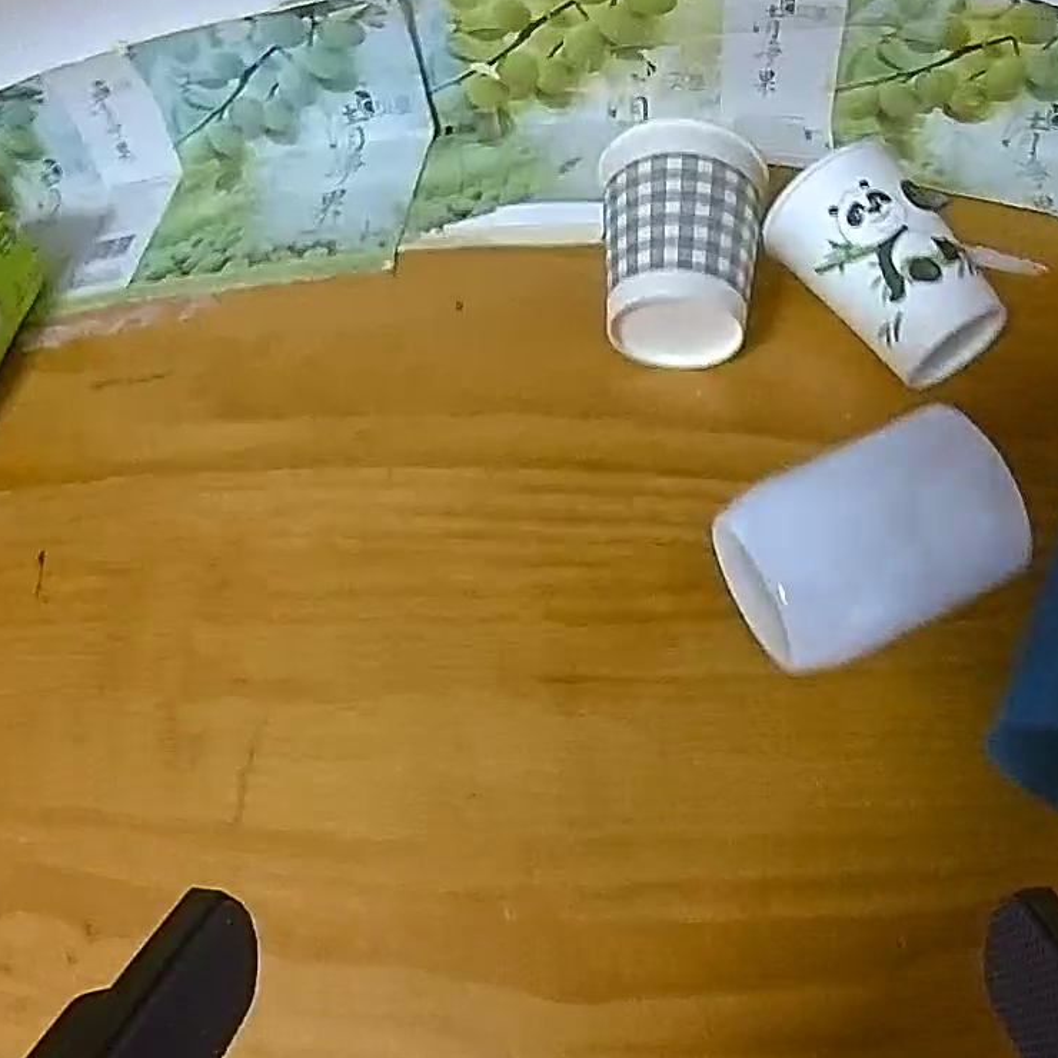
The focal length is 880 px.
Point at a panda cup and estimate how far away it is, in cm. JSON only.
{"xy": [891, 263], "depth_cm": 29.1}
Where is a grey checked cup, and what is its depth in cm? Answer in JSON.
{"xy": [684, 242], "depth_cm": 29.6}
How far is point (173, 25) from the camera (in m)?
0.319
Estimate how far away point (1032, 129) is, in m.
0.371
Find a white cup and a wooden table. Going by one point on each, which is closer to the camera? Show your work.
White cup: at (877, 556), depth ≈ 25.4 cm
Wooden table: at (469, 692), depth ≈ 29.6 cm
Comparison: 25.4 < 29.6
Closer: white cup
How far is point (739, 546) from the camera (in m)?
0.263
